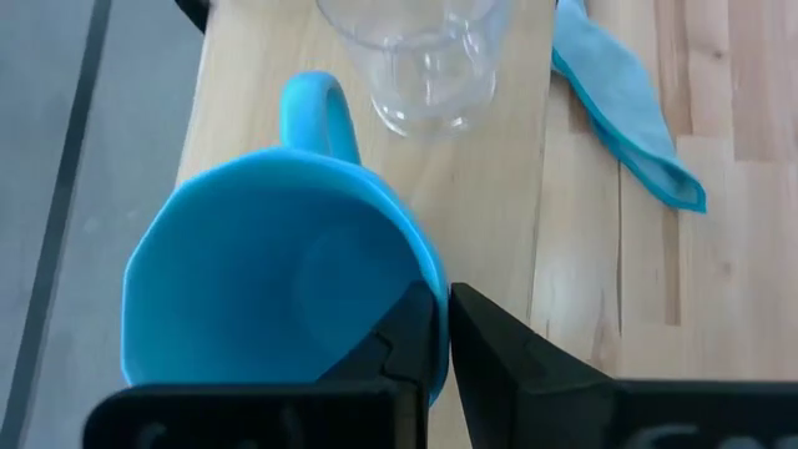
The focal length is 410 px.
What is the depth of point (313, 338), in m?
0.15
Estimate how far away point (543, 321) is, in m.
0.32
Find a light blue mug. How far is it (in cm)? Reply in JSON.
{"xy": [283, 251], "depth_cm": 15.1}
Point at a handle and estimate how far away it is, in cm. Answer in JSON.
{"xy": [317, 130], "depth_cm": 12.3}
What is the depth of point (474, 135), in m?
0.21
